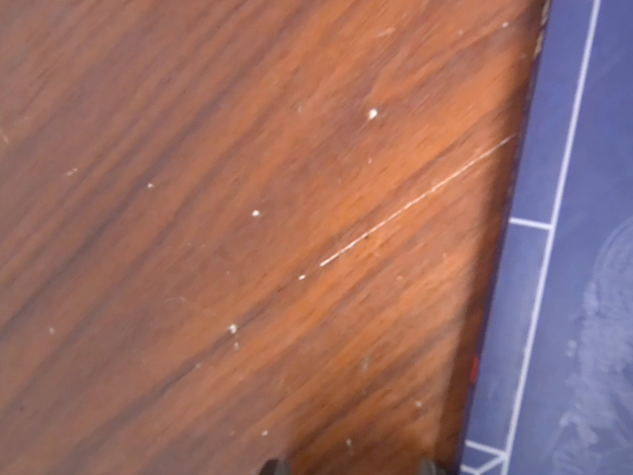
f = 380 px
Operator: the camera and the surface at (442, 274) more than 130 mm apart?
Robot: no
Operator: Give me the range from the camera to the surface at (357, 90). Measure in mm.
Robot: Roughly 98 mm from the viewpoint.
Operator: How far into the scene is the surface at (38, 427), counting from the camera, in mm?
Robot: I'd estimate 118 mm.
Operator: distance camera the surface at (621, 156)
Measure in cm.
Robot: Depth: 7.8 cm.
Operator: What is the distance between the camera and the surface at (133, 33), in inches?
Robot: Maybe 4.4 in.
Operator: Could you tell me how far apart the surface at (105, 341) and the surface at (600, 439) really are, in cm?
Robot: Around 12.8 cm, point to point.
